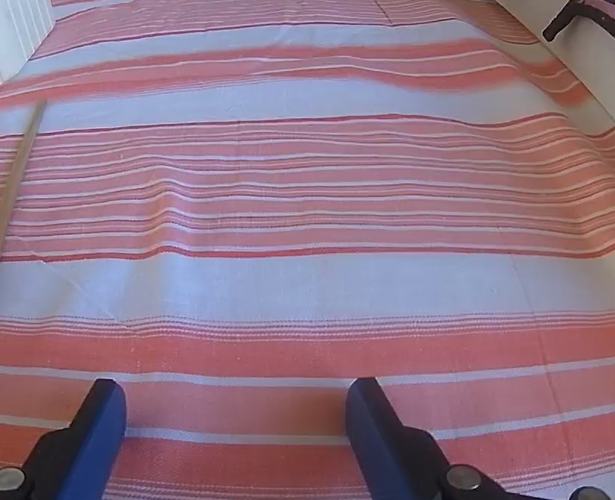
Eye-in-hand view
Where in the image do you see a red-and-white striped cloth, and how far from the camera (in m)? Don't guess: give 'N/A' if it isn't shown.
(318, 194), 0.176 m

